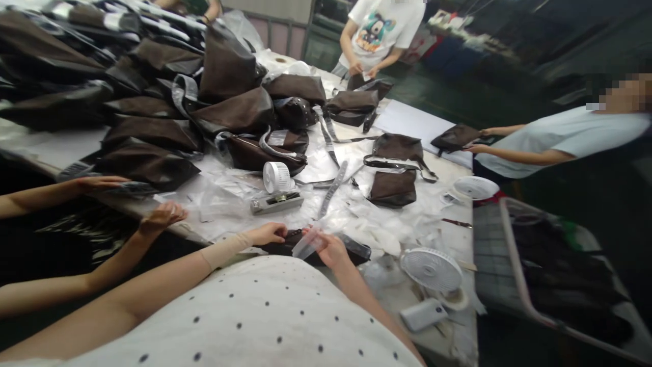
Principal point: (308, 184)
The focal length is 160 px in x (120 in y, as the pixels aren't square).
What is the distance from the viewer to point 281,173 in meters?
0.608

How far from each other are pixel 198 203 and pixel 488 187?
1283mm

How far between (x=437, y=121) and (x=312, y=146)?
3.836ft

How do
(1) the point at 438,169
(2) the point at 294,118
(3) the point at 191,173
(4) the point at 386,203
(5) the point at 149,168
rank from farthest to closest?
(1) the point at 438,169 → (2) the point at 294,118 → (4) the point at 386,203 → (3) the point at 191,173 → (5) the point at 149,168

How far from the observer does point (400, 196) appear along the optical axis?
746 mm

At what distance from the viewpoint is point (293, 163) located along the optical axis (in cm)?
67.7

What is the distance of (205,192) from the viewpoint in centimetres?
62.2

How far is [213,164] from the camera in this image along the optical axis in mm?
770

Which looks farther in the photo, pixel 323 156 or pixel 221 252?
pixel 323 156

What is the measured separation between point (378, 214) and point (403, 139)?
0.687m

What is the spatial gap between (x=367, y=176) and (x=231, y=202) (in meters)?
0.685

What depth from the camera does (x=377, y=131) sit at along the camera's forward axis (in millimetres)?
1122

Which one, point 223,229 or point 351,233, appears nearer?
point 223,229

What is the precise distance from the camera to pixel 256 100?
0.683 metres

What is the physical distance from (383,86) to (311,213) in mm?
1386

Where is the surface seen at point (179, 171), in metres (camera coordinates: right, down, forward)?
(-0.470, -0.061, 0.598)

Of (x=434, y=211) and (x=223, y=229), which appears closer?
(x=223, y=229)

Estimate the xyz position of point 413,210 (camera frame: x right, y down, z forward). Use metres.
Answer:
(0.498, 0.168, 0.775)

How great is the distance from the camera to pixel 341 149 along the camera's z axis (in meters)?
0.959

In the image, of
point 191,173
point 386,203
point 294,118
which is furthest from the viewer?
point 294,118

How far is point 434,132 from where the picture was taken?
1254mm

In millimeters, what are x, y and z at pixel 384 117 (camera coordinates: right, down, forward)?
(585, -676, 1255)

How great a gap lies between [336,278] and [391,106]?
1.671 m
